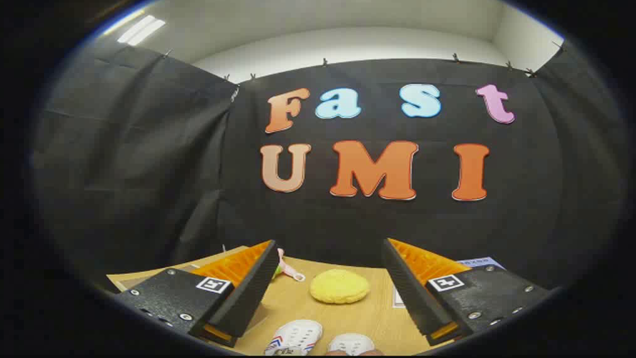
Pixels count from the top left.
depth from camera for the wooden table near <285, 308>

Approximately 49.3 centimetres.

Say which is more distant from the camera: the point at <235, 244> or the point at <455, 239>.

The point at <235, 244>.

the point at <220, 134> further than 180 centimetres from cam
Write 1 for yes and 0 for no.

0

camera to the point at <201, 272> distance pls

Approximately 9.0 centimetres.

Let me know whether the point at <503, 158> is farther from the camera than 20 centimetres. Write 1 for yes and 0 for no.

1

